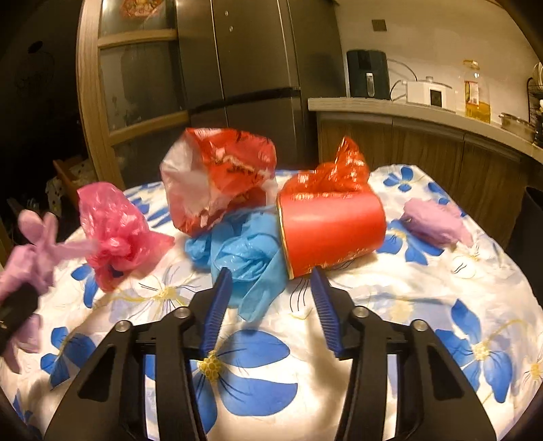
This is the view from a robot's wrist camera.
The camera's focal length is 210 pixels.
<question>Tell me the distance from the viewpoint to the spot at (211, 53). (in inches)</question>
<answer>Around 28.9 inches.</answer>
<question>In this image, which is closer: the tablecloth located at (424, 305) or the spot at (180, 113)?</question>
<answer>I'd say the tablecloth located at (424, 305).</answer>
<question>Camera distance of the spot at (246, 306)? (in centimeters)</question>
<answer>That's 13.1 centimeters.</answer>
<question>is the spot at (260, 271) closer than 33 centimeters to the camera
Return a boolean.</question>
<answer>True</answer>
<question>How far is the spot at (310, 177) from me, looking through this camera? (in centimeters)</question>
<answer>That's 22.2 centimeters.</answer>
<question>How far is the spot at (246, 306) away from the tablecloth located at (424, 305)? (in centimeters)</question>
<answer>They're about 13.5 centimeters apart.</answer>
